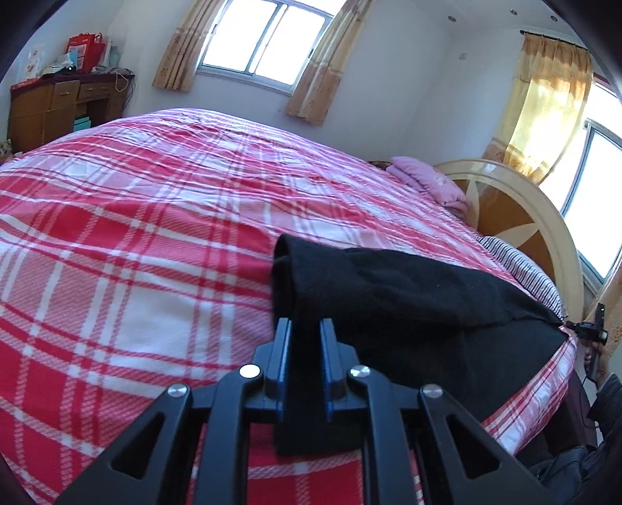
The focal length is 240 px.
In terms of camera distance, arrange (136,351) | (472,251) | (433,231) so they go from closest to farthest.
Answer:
(136,351)
(433,231)
(472,251)

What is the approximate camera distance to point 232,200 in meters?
0.250

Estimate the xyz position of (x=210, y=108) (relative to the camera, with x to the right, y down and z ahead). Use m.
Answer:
(-0.853, -1.422, 1.704)

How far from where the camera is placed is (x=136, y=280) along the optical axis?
0.404ft

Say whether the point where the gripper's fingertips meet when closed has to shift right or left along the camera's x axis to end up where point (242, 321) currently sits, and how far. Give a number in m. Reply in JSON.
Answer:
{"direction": "left", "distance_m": 0.038}

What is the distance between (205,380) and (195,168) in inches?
11.89

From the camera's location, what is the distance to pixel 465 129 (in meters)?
1.415

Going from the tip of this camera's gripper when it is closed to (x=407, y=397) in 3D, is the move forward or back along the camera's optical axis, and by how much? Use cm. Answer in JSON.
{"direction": "back", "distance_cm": 6.4}

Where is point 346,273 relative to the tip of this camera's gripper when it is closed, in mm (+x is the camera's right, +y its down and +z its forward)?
(31, -29, 37)

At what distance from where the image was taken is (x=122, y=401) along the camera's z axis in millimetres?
76

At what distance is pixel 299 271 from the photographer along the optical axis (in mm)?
153

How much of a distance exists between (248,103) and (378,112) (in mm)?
1286

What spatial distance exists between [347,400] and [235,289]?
113 mm

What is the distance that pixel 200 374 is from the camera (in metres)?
0.108

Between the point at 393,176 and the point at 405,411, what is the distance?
1607 mm

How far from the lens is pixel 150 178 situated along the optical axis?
0.737 feet

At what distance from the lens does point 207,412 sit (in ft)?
0.203

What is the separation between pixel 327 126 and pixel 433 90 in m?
1.291

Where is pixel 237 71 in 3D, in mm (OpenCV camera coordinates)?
(-600, -1749, 1554)

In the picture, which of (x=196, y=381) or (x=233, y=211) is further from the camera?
(x=233, y=211)

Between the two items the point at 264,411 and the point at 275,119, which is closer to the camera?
the point at 264,411

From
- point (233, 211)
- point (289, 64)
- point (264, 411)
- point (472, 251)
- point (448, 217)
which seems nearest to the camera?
point (264, 411)

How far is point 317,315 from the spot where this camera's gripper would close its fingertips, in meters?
0.010

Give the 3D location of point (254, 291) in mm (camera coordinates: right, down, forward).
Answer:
(-35, 19, 165)

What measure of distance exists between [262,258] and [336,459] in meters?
0.159

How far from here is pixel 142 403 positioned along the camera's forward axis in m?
0.081

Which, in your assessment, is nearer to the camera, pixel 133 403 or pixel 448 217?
pixel 133 403
